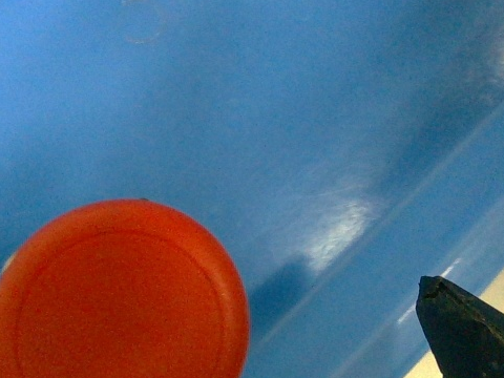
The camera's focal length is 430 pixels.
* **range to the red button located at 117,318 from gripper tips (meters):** 0.046
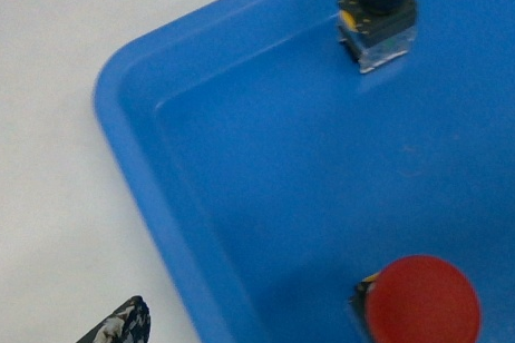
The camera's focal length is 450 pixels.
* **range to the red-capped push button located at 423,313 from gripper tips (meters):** 0.056
